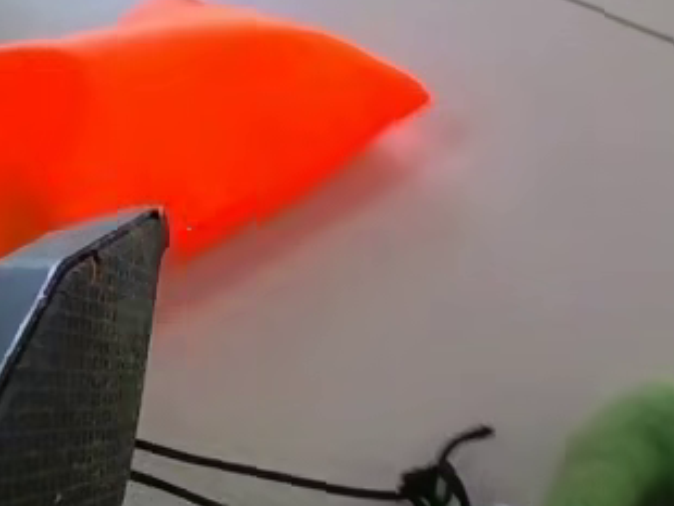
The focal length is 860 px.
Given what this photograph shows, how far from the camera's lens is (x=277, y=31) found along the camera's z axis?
0.271 meters

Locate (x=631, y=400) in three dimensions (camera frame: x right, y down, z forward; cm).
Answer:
(6.7, 3.3, 19.2)

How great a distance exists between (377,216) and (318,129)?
33 millimetres

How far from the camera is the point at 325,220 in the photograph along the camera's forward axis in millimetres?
275

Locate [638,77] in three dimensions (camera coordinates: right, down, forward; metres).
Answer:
(0.109, -0.063, 0.300)

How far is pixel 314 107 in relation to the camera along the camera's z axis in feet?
0.881

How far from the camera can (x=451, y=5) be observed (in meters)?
0.350

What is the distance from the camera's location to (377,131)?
27.5 centimetres

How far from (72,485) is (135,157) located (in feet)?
0.612

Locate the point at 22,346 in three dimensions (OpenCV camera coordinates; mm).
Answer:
(-24, 7, 69)

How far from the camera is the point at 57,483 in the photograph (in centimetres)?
7.2

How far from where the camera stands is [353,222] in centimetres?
27.3

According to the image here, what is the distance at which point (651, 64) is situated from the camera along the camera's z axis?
30.3 cm

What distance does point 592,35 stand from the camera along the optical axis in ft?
1.049

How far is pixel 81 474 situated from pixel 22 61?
0.649 feet

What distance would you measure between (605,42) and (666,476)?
0.622 ft
